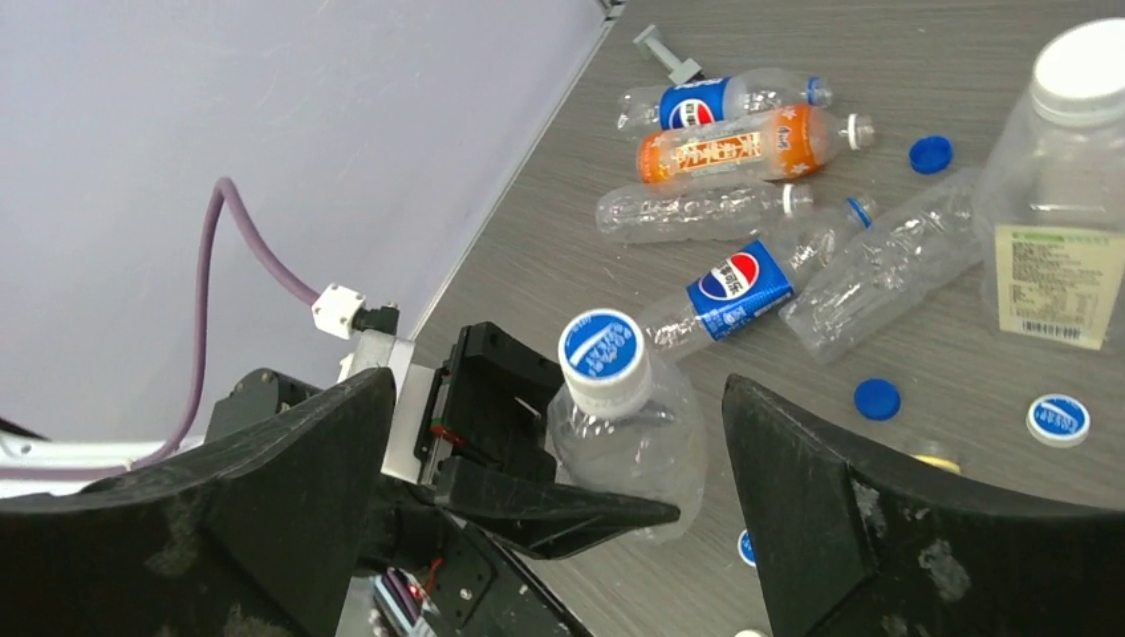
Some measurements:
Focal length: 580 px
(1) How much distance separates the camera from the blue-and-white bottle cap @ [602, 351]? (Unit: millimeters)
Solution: roughly 191 millimeters
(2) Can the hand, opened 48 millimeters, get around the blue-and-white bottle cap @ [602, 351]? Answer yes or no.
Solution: yes
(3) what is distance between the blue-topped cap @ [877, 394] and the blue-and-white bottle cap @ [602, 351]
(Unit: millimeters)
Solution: roughly 322 millimeters
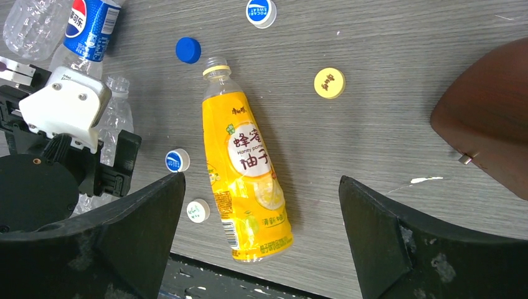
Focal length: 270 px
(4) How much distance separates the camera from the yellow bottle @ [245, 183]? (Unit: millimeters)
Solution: roughly 268 millimeters
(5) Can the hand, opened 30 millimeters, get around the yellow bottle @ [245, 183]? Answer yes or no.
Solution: no
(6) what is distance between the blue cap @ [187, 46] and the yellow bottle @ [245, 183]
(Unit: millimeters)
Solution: roughly 182 millimeters
